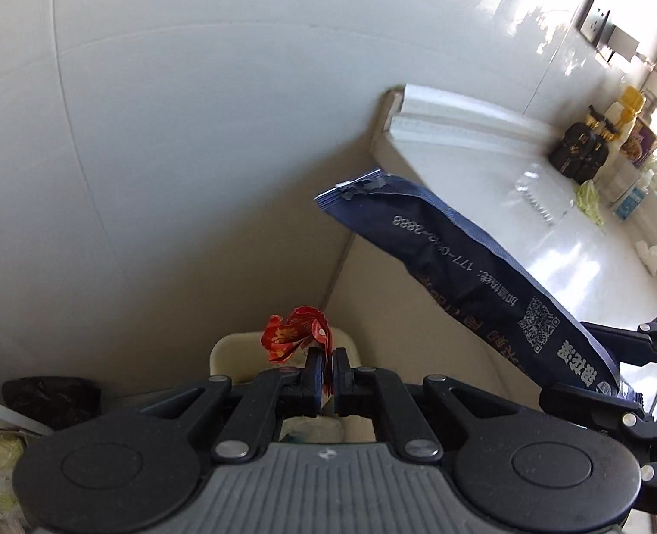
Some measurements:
| depth of the spot at (x=591, y=239) | 13.6 inches |
| the spot at (x=453, y=90) distance to camera | 12.9 inches |
| the spot at (x=419, y=395) camera range | 3.4 inches |
| camera-to-spot at (x=368, y=264) distance | 18.1 inches |
| true distance the spot at (x=419, y=395) to the spot at (x=224, y=322) | 21.0 inches |
| the spot at (x=492, y=151) to the spot at (x=453, y=90) straight line | 4.8 inches |
